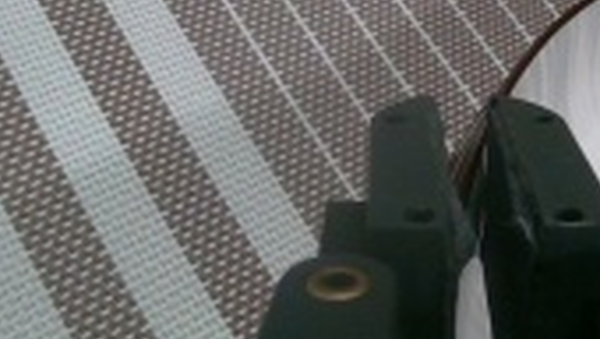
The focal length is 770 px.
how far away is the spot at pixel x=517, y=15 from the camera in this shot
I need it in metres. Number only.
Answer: 0.186
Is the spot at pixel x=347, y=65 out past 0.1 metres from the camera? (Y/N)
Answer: Y.
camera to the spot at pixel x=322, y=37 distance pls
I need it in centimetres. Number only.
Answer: 17.0
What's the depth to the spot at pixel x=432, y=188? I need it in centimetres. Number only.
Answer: 8.6
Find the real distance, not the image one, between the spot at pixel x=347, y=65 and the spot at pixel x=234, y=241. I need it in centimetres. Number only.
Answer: 4.8
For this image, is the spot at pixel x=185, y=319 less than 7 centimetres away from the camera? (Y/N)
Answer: N.
